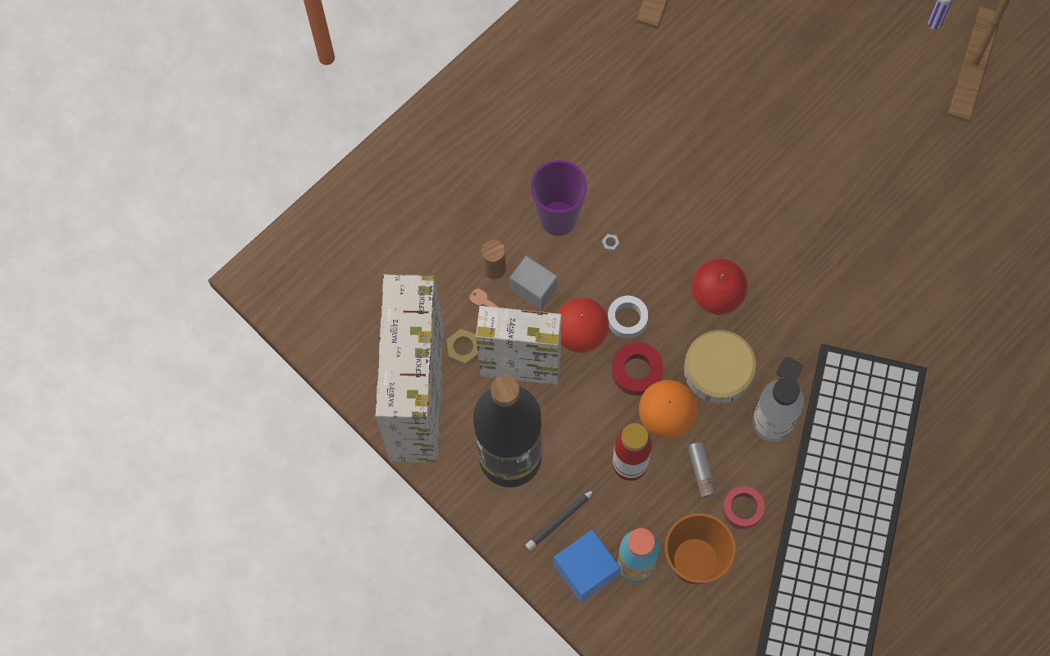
How far does the camera sit from the bottle at [637, 555]?
2.17 meters

what is distance of point [508, 27] to the camera
2.51 meters

How far is the can at [719, 366] from me, looking through this camera?
2.34 meters

From the viewpoint of this shot, is point [510, 466] under 5 meters away?
yes

Which one is more in the foreground, point [357, 452] or the battery at [701, 470]?
the battery at [701, 470]

What is the depth value of the nut at [458, 339]?
2.37 meters

What's the camera depth reading for point [796, 503]?
2.31 meters

camera to point [810, 480] distance pls
2.31 meters

